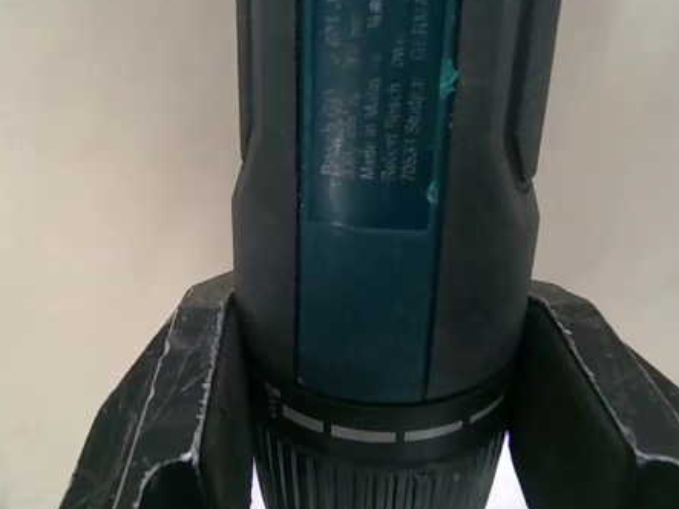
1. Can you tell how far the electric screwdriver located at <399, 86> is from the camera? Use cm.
The camera sees the electric screwdriver located at <399, 86> at a depth of 6.0 centimetres.
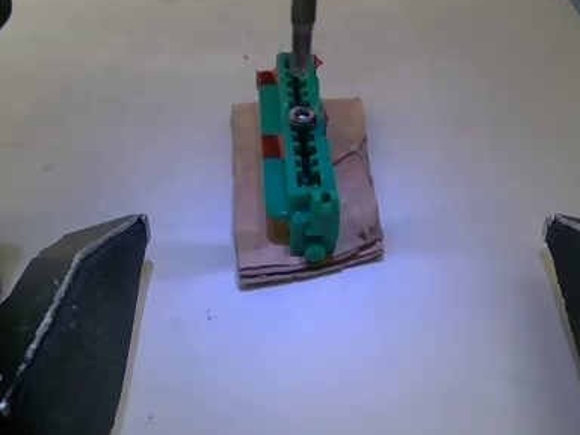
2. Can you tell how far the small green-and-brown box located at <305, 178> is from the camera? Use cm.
The camera sees the small green-and-brown box located at <305, 178> at a depth of 10.8 centimetres.
